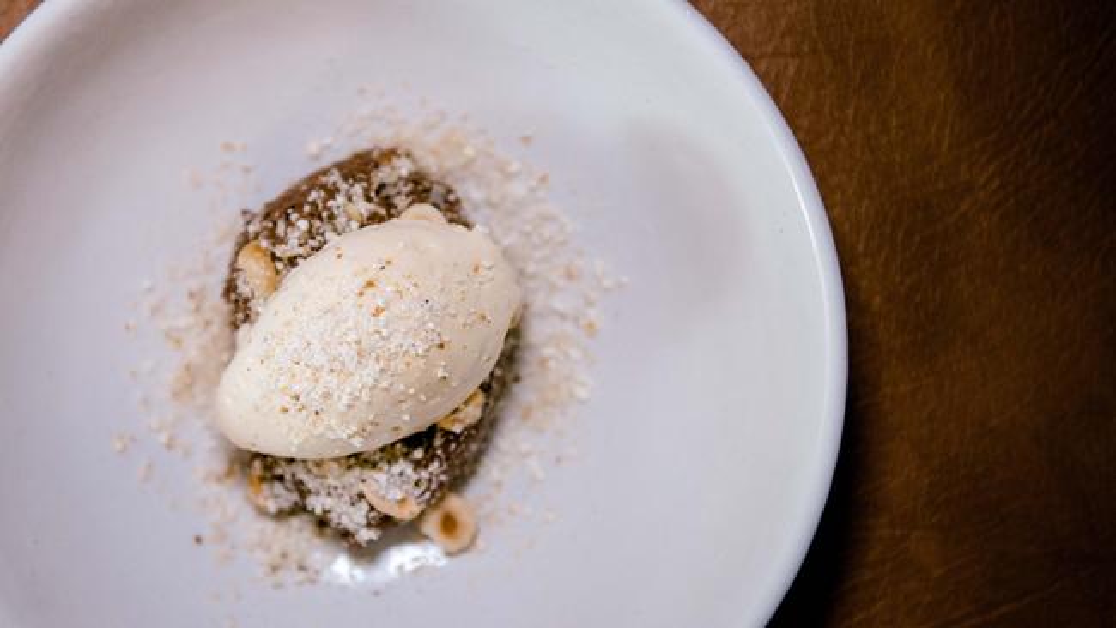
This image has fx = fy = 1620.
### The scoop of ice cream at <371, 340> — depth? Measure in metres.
0.364 m

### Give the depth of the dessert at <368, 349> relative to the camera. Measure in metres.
0.364 m

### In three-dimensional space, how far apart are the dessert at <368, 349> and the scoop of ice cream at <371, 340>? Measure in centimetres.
0.2 cm

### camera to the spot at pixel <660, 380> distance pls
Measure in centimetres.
39.9 cm

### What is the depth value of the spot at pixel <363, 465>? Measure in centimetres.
38.6 cm

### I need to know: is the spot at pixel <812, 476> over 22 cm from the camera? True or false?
true

